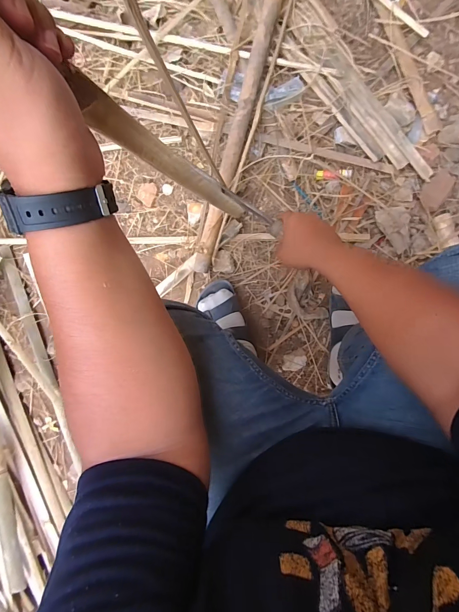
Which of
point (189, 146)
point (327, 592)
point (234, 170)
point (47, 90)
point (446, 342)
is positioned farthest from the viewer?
point (189, 146)

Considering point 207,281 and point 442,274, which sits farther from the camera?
point 207,281

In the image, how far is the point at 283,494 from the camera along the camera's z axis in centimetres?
27.8

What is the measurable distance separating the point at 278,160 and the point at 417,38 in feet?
1.252

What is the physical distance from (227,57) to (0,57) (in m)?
0.681

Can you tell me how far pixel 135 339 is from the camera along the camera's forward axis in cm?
22.7

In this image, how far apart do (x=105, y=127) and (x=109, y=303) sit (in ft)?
0.515

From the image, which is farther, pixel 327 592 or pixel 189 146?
pixel 189 146

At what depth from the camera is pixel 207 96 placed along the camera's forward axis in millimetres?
688

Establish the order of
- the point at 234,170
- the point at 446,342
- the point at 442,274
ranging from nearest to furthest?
the point at 446,342, the point at 442,274, the point at 234,170

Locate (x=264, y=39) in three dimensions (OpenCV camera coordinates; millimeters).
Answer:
(71, -539, 617)

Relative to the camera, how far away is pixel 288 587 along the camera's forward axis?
192mm

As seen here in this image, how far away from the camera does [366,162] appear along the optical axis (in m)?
0.659

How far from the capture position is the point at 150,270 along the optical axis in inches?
29.15

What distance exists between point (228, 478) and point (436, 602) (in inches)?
8.27

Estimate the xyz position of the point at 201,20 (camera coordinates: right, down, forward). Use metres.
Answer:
(-0.060, -0.613, 0.655)

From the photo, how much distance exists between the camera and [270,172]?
2.282ft

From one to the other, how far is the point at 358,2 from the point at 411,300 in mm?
756

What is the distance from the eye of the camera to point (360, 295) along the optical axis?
1.107ft

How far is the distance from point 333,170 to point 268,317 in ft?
1.161

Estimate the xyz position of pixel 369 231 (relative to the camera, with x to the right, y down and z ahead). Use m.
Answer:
(0.318, -0.169, 0.693)

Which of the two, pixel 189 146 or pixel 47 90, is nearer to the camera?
pixel 47 90

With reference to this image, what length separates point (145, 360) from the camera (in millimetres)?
231
